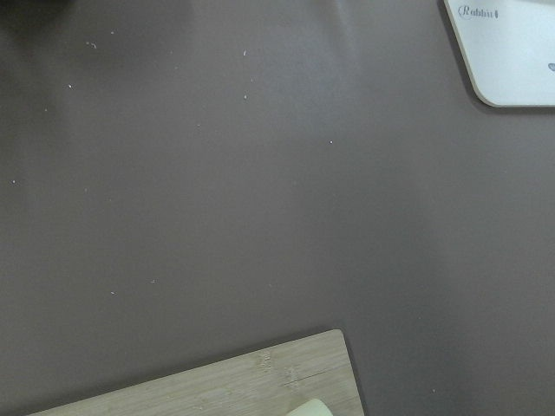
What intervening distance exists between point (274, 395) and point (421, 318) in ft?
0.638

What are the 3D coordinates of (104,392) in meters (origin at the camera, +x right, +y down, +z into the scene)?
(-0.148, 0.155, 0.343)

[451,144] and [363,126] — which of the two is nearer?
[363,126]

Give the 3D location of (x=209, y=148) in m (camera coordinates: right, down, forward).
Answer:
(-0.074, -0.067, 0.436)

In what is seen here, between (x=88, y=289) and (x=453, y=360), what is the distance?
0.393m

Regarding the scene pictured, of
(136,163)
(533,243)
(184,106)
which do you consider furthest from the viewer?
(533,243)

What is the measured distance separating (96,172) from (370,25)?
0.415 metres

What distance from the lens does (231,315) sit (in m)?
0.393

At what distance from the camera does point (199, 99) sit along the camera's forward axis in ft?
1.471

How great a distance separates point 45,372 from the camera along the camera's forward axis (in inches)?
13.15

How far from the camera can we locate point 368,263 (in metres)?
0.457

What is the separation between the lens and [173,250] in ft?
1.294

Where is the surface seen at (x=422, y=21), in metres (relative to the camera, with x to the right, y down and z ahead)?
(0.216, -0.282, 0.600)

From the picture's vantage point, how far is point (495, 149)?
570mm

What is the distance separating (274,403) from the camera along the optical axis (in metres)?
0.368

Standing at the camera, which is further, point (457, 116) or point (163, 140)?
point (457, 116)

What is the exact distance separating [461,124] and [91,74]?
1.554ft

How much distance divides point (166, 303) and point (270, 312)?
10.1 centimetres

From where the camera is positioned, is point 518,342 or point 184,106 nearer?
point 184,106

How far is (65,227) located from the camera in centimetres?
37.0

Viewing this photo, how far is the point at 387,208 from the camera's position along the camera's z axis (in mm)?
486

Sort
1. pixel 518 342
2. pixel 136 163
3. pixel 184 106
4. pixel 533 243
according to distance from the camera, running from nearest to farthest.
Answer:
pixel 136 163 < pixel 184 106 < pixel 518 342 < pixel 533 243

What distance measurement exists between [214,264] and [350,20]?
1.270 ft
